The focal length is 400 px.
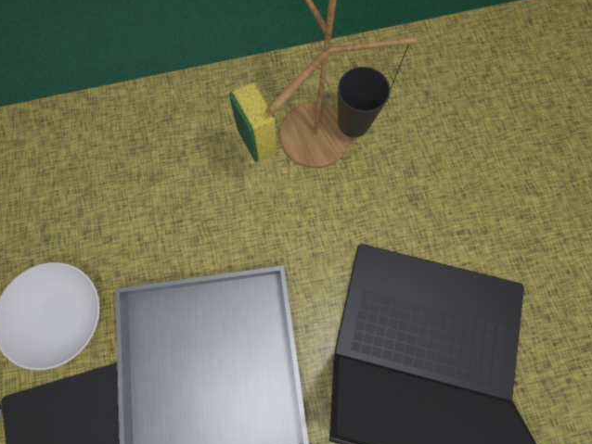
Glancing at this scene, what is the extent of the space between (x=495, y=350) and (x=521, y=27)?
0.723m

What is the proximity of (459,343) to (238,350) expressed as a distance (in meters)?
0.400

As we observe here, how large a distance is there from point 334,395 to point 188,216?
0.431 m

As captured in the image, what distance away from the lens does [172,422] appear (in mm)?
692

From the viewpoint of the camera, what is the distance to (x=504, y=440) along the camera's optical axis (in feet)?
1.994

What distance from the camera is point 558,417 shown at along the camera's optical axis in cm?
71.2

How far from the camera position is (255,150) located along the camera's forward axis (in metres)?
0.606

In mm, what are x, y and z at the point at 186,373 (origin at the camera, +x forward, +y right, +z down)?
(715, -197, 272)

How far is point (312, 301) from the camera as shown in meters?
0.759

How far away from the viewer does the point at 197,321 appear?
0.742 m

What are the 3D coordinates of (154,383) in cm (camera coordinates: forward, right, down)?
(70.9, -25.3, 28.9)

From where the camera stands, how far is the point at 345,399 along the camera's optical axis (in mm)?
613

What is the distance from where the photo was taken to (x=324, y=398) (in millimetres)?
712

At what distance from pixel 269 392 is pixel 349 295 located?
0.225 m

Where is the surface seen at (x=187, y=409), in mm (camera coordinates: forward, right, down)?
(699, -191, 330)

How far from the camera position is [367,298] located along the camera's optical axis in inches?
29.54
